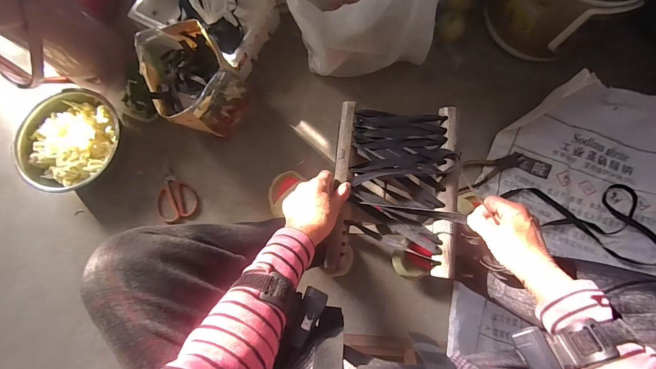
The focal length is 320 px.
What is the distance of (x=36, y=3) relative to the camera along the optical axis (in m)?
0.572

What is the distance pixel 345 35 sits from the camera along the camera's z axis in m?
0.654

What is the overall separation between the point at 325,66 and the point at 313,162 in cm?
22.9

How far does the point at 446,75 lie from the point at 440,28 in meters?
0.120

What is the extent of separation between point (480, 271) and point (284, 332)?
13.45 inches

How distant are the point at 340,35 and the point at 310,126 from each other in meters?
0.238

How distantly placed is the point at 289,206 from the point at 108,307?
245 millimetres

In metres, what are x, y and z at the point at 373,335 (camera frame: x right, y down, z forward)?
(0.101, 0.332, 0.710)

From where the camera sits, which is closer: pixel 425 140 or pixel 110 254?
pixel 110 254

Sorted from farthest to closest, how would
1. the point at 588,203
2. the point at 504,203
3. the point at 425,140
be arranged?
the point at 588,203
the point at 425,140
the point at 504,203

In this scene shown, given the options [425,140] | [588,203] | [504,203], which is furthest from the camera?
[588,203]

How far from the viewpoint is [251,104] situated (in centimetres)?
81.8

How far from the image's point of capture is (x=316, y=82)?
82.5 centimetres

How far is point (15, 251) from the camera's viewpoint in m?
0.786

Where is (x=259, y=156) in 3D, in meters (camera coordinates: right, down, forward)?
(-0.172, -0.070, 0.809)

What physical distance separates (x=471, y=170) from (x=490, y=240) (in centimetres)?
42.0

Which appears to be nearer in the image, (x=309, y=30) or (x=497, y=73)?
(x=309, y=30)

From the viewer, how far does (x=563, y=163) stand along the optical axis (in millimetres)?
768

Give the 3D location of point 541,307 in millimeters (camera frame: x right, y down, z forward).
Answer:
(237, 137, 357)

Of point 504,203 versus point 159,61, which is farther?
point 159,61

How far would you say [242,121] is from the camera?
2.657 ft

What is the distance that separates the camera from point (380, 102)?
81.4 centimetres

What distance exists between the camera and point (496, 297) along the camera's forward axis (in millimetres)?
504
